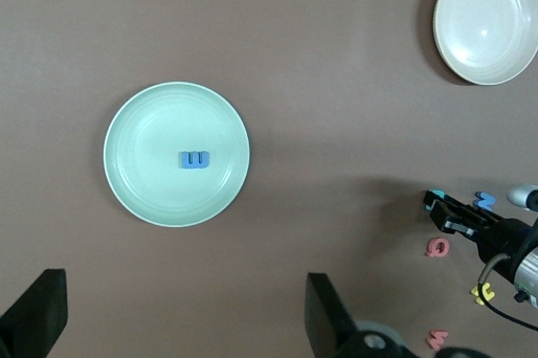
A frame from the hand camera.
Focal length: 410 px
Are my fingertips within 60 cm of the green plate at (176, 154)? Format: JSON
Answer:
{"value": true}
